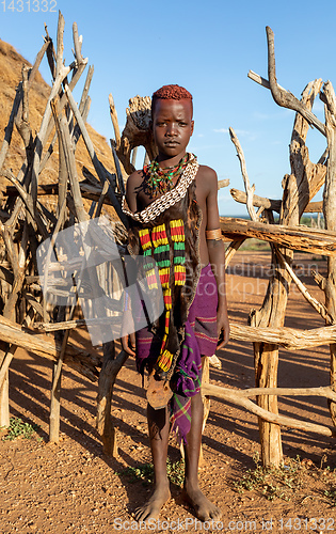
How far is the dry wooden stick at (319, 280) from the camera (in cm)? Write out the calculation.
Edge pixels: (311, 270), (325, 290)
Real span ≈ 13.5 cm
Span in pixels = √((325 − 311)² + (290 − 270)²) = 24 px
Focal length ≈ 420 px
Depth = focal length × real span ÷ span in pixels = 420 × 13.5 ÷ 24 = 236.2 cm
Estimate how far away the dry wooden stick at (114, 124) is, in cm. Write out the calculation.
Edge pixels: (109, 93), (119, 146)
Real span ≈ 34.9 cm
Span in pixels = √((119 − 109)² + (146 − 93)²) = 54 px
Depth = focal length × real span ÷ span in pixels = 420 × 34.9 ÷ 54 = 271.4 cm
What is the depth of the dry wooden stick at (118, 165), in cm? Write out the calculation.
Edge pixels: (113, 141), (122, 195)
Real span ≈ 34.9 cm
Span in pixels = √((122 − 113)² + (195 − 141)²) = 55 px
Depth = focal length × real span ÷ span in pixels = 420 × 34.9 ÷ 55 = 266.5 cm
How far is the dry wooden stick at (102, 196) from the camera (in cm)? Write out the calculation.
Edge pixels: (107, 180), (95, 217)
Real span ≈ 24.0 cm
Span in pixels = √((107 − 95)² + (217 − 180)²) = 39 px
Depth = focal length × real span ÷ span in pixels = 420 × 24.0 ÷ 39 = 258.5 cm
